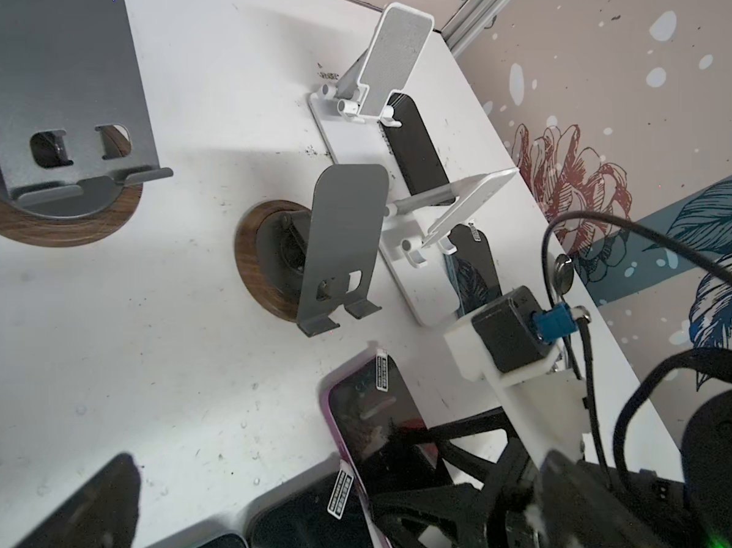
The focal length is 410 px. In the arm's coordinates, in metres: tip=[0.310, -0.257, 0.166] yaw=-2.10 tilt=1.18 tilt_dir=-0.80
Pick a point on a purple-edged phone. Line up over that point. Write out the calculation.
Purple-edged phone: pixel (368, 405)
Where the gripper would land: (151, 518)
Gap right in the picture ≈ 0.126 m
Gap up in the picture ≈ 0.064 m
Picture right, in the arm's axes = (cos(yaw), sin(yaw)) = (cos(-2.10), sin(-2.10)) = (-0.505, -0.863)
Picture up, in the arm's axes = (-sin(yaw), cos(yaw)) = (0.863, -0.505)
Move = gap right × picture right + gap up × picture up = 0.126 × (-0.505, -0.863) + 0.064 × (0.863, -0.505) = (-0.008, -0.141) m
Target = tip + move = (0.310, -0.257) + (-0.008, -0.141) = (0.302, -0.398) m
Length of the move = √((-0.008)² + (-0.141)²) = 0.141 m
Lined up already (within 0.02 m)? 0.141 ≥ 0.02, so no
